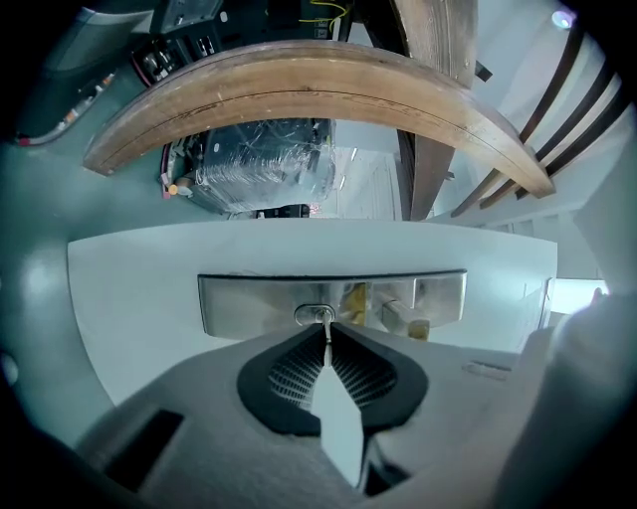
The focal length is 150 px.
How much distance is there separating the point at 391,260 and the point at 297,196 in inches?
35.14

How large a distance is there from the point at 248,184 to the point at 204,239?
76.7cm

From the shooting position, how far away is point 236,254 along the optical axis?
0.134 m

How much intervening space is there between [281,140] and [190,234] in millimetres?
739

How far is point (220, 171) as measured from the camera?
63.0 centimetres

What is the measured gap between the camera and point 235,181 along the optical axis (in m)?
0.692

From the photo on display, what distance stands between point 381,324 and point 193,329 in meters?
0.211

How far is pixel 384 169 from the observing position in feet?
6.035

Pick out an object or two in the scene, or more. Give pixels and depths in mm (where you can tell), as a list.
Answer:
- key [325,321]
- steel lock plate [249,304]: 129 mm

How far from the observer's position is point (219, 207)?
0.956 metres

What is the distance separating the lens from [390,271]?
0.467ft

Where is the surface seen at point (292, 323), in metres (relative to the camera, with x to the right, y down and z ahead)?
(-0.028, 0.069, 0.139)

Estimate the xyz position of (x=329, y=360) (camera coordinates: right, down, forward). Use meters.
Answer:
(0.007, 0.083, 0.103)

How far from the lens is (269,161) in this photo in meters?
0.667

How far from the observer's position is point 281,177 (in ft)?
2.424
